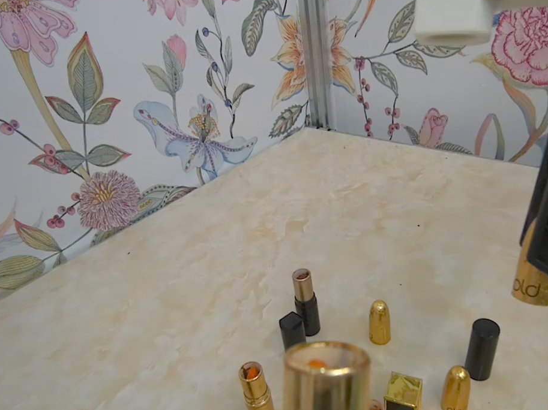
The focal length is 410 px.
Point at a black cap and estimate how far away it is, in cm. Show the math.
Location: (483, 338)
Opposite edges: (474, 379), (488, 319)
Size in the image = sqrt((488 - 474)^2 + (379 - 319)^2) = 62 px
Actual size: about 4.9 cm
Distance from the camera = focal length * actual size / size in the image = 410 * 4.9 / 62 = 32.4 cm
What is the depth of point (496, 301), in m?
0.398
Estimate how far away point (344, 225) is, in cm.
53.2
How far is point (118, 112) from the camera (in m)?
0.561
